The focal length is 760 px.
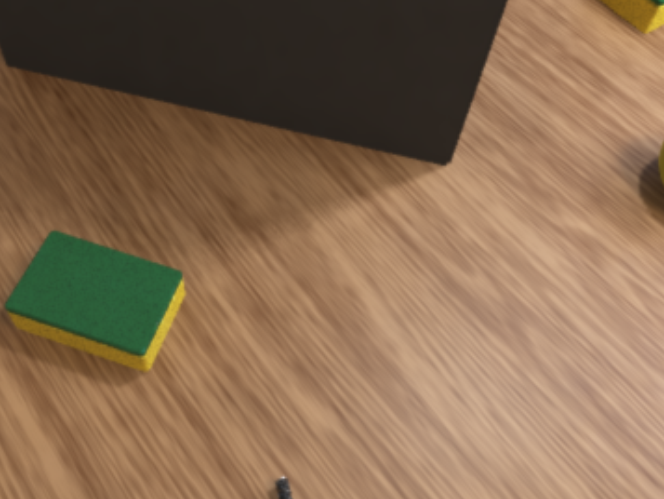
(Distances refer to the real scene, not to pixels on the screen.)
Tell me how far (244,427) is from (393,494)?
0.090m

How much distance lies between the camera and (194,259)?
19.25 inches

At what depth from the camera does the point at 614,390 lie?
1.539ft

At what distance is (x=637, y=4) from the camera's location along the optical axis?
0.632 meters

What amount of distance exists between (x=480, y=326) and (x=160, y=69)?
0.923 ft

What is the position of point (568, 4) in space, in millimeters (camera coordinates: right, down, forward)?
(204, -212, 656)

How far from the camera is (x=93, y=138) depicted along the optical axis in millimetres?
533

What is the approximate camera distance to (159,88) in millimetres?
546

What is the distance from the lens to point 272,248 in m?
0.499

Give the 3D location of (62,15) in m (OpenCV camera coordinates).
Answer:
(-0.186, -0.161, 0.505)

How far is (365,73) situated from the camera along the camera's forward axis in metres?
0.490

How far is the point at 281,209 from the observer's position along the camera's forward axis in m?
0.516

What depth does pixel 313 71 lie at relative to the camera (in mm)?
498

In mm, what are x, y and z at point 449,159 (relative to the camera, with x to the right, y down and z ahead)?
(84, -65, 547)
